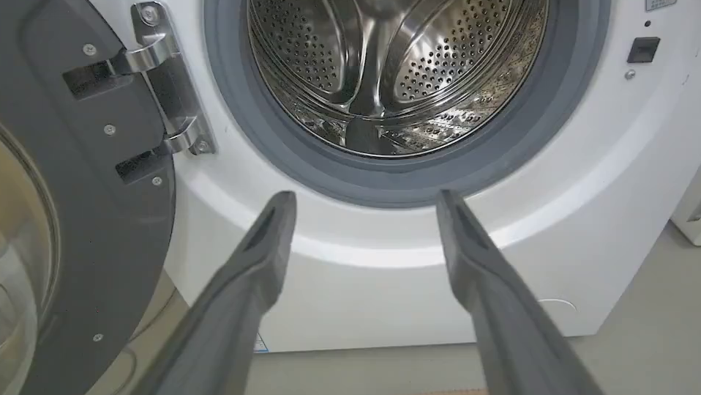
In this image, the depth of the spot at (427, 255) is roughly 44.9 centimeters.
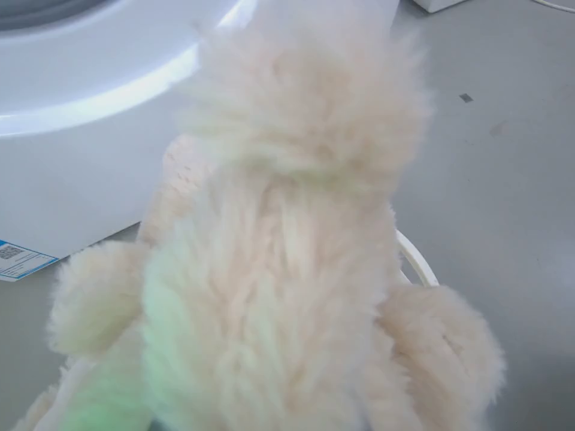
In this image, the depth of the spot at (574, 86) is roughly 57.5 centimeters.
